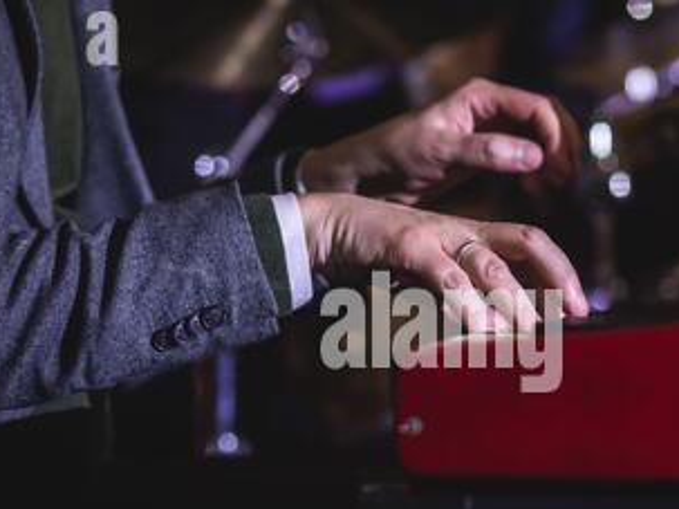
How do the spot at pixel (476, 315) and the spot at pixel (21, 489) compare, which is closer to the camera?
the spot at pixel (476, 315)
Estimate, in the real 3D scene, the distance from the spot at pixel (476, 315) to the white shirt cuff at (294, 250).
0.125 m
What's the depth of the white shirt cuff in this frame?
0.981 m
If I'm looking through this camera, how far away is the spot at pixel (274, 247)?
0.974 m
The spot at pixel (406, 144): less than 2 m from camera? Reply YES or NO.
YES
